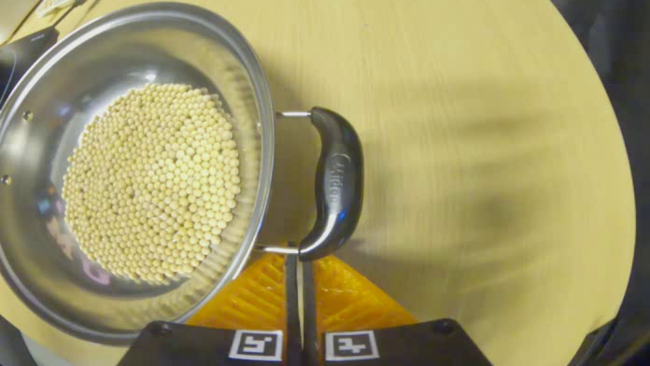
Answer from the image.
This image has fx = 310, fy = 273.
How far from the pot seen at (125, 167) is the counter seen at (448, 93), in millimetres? They're about 281 mm apart.
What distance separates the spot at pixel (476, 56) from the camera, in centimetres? About 22.7 cm.
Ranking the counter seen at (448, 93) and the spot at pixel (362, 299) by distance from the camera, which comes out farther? I'd go with the counter seen at (448, 93).
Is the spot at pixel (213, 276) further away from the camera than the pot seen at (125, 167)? no
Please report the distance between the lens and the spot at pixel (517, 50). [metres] It's roughly 0.227 m from the lens.
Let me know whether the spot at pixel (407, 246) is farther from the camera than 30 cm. no
